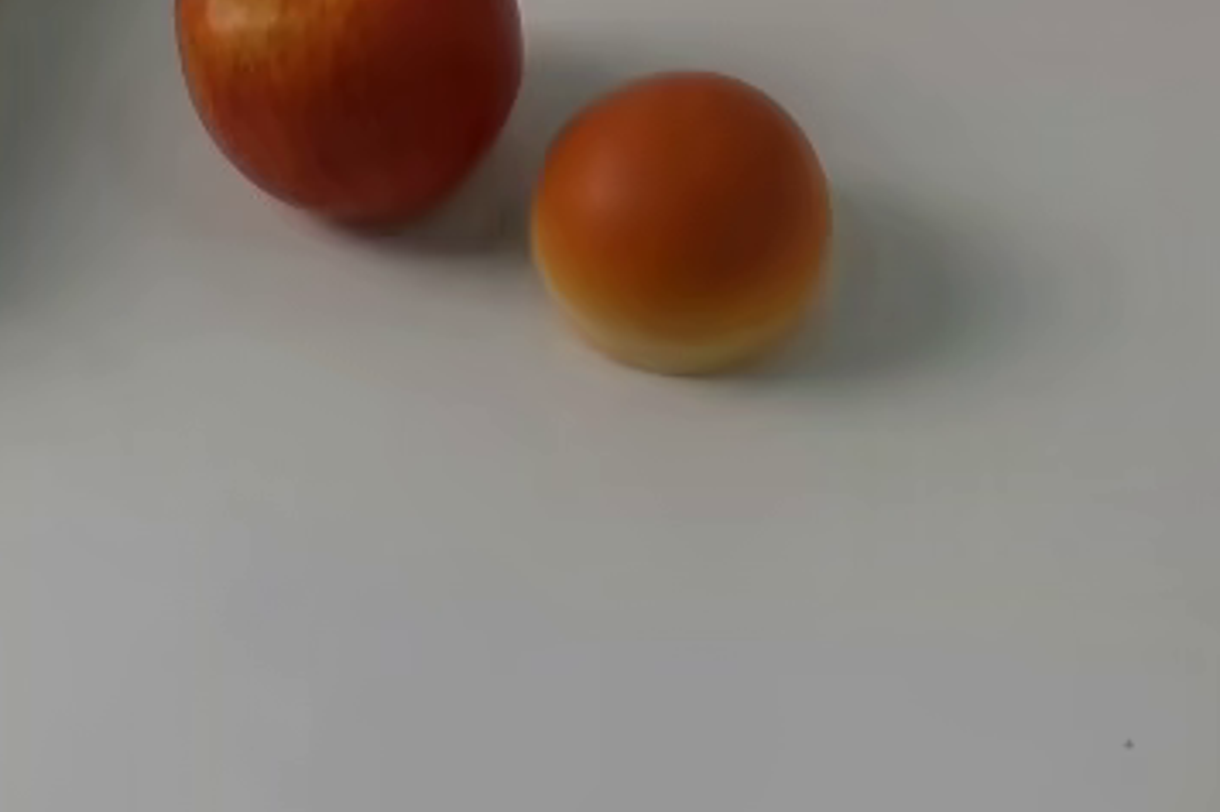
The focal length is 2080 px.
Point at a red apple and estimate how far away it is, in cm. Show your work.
Position in the image: (344, 1)
Endpoints: (179, 44), (519, 44)
Size in the image = 519 - 179 = 340 px
Real size: about 7.7 cm
Distance = focal length * real size / size in the image = 2080 * 7.7 / 340 = 47.1 cm
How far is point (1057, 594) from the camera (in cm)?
42.4
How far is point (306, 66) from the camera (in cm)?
45.1
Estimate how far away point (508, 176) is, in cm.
50.4
